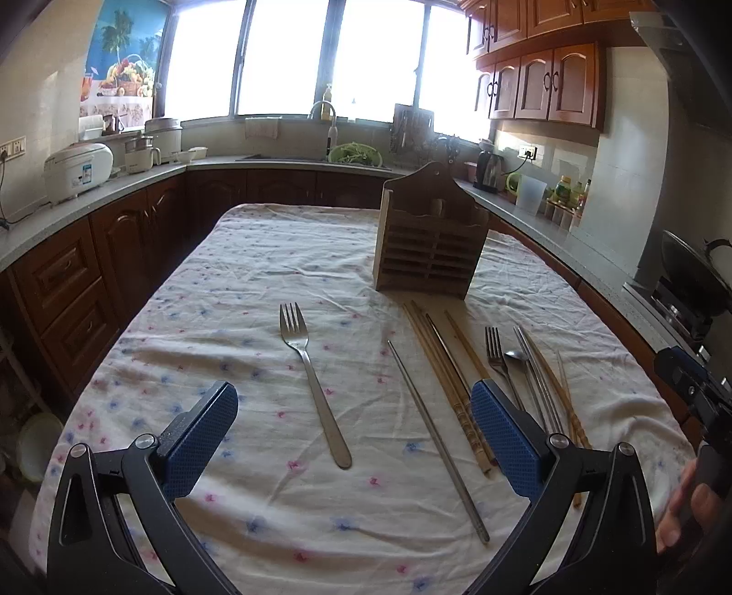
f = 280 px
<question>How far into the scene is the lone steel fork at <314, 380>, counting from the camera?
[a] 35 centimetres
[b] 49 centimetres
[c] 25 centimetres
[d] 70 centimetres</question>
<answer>[c] 25 centimetres</answer>
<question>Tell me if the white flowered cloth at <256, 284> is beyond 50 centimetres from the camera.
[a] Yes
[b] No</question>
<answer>[b] No</answer>
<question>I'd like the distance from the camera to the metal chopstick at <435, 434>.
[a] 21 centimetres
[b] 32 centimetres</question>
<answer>[a] 21 centimetres</answer>
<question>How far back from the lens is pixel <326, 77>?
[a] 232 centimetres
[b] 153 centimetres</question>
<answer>[b] 153 centimetres</answer>
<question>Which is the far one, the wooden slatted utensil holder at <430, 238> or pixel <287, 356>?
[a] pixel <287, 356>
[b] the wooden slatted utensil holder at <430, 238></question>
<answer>[b] the wooden slatted utensil holder at <430, 238></answer>
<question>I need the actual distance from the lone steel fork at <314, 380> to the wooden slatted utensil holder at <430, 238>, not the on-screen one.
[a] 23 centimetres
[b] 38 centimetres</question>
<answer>[a] 23 centimetres</answer>
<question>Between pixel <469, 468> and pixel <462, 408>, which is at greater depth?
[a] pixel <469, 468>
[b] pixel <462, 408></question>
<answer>[b] pixel <462, 408></answer>
